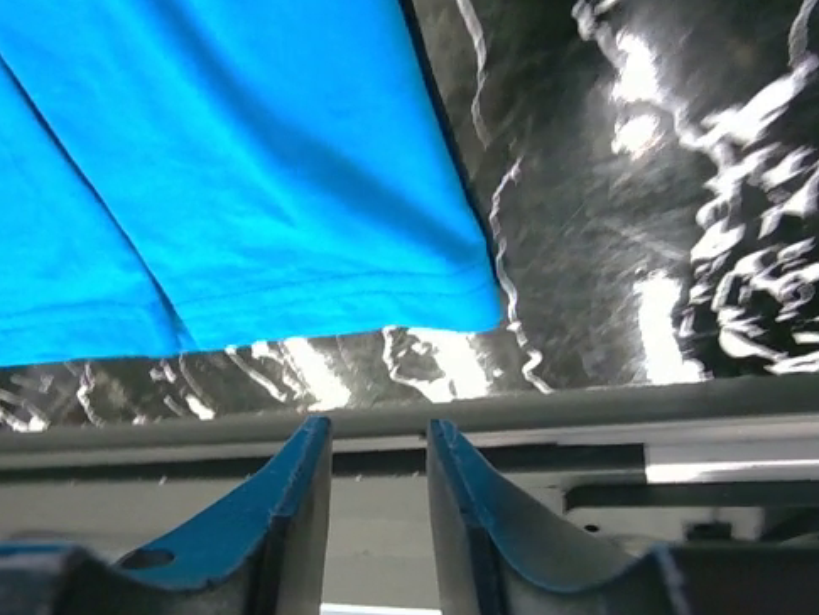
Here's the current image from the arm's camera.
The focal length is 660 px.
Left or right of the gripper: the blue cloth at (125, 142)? left
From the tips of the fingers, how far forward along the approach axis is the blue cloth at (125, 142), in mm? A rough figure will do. 81 mm
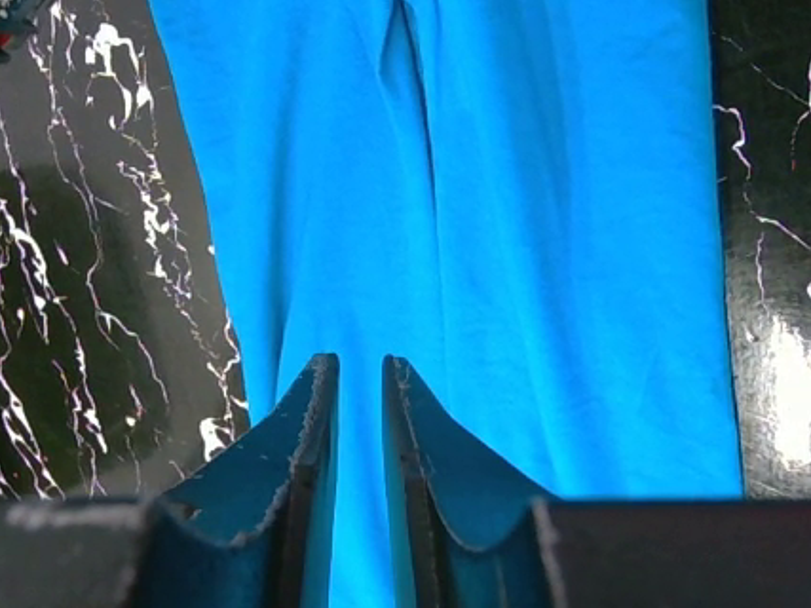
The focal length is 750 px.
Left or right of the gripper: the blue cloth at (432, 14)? right
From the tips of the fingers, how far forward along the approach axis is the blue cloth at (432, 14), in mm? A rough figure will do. 139 mm
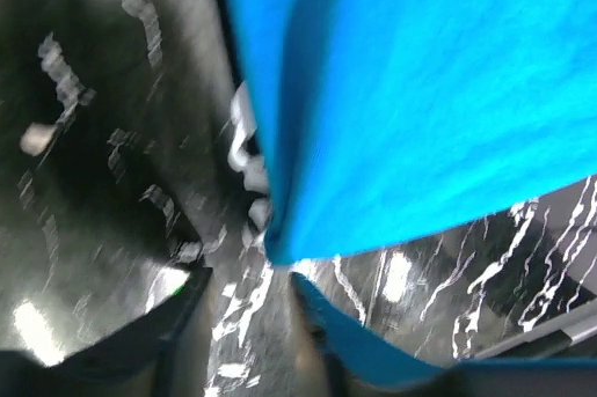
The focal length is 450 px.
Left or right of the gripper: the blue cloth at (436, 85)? right
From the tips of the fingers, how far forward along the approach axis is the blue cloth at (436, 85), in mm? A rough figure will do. 45 mm
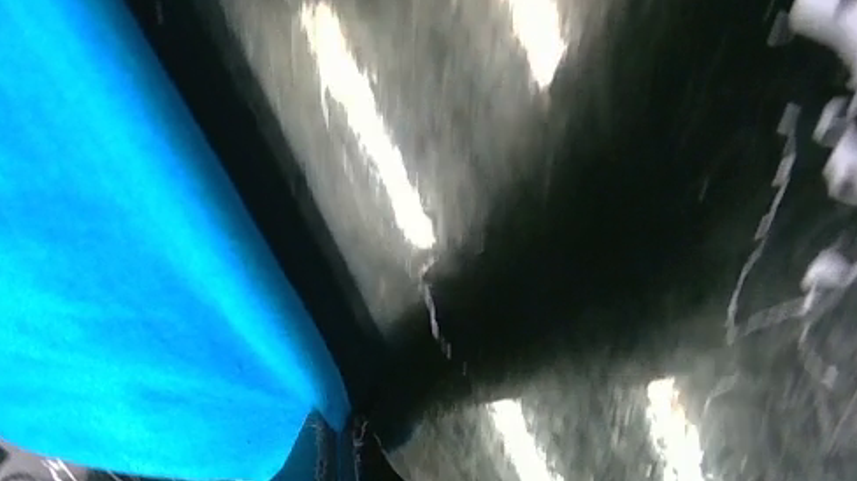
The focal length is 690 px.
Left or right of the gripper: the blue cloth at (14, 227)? left
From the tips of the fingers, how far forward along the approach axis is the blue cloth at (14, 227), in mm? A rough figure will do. 31 mm
